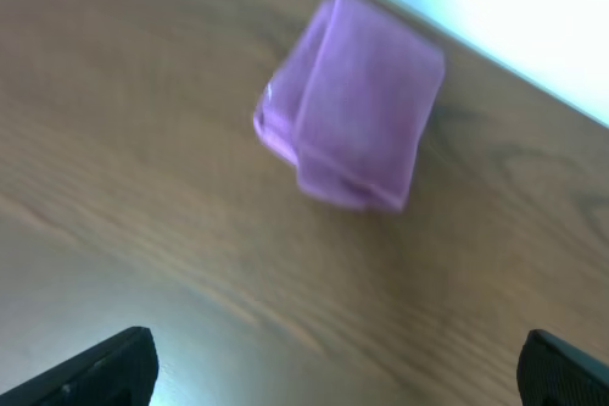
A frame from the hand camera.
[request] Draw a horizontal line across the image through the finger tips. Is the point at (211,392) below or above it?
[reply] Below.
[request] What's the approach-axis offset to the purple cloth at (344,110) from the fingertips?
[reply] Approximately 0.242 m.
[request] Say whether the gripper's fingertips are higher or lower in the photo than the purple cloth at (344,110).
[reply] Lower.
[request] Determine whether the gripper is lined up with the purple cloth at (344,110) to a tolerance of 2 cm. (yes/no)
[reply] Yes.
